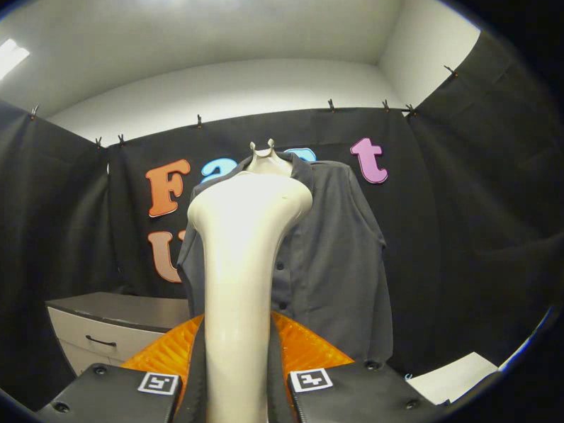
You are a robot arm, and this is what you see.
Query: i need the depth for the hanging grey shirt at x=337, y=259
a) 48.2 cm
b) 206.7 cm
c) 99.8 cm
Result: a) 48.2 cm
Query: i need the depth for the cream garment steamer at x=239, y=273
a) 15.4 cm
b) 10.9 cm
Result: b) 10.9 cm
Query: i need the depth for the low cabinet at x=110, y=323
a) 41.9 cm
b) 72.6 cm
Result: a) 41.9 cm
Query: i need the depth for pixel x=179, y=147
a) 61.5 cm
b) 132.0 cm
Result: b) 132.0 cm
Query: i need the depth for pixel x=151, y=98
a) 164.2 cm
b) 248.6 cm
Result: a) 164.2 cm
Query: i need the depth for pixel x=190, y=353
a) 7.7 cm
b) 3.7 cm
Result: a) 7.7 cm
